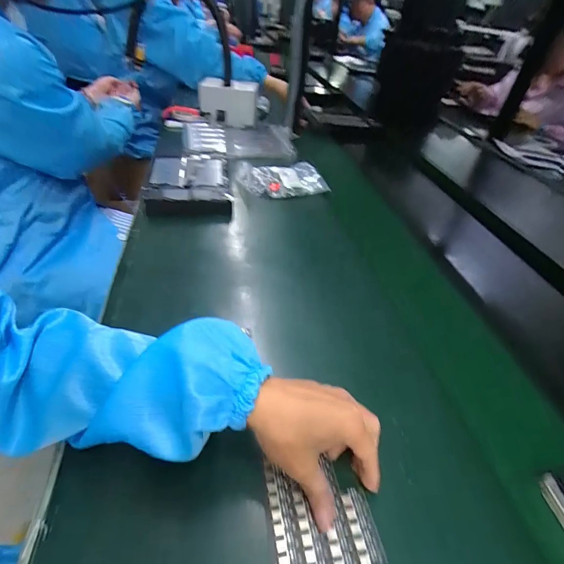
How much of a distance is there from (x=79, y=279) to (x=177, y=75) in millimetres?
868

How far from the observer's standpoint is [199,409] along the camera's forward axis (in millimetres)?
230

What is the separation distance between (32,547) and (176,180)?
55.4cm

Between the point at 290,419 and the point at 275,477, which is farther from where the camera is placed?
the point at 275,477

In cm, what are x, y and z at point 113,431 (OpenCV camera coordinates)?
(-12.8, 11.4, 25.6)

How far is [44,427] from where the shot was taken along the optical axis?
0.259m

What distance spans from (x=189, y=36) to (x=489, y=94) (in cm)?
168.6

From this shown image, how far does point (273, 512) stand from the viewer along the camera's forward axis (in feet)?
0.890

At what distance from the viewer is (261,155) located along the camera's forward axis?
847mm

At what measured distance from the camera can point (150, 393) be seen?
0.814 ft

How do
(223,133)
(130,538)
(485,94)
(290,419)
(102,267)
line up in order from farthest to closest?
(485,94)
(223,133)
(102,267)
(130,538)
(290,419)

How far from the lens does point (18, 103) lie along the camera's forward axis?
51.1 cm

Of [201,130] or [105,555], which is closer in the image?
[105,555]

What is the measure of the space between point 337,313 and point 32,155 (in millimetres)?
624

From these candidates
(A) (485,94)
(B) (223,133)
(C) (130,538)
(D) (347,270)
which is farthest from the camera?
(A) (485,94)

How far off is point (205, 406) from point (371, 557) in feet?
0.571

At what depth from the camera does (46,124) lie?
1.890ft

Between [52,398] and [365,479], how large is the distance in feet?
0.840

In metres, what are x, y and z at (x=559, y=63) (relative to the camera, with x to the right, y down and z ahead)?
(1.164, -0.914, 1.412)

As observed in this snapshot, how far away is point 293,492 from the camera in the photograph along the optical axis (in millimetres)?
284

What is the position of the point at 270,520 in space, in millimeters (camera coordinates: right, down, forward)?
(-9, 190, 269)

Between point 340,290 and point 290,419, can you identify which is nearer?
point 290,419

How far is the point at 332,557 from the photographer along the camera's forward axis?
25.3cm
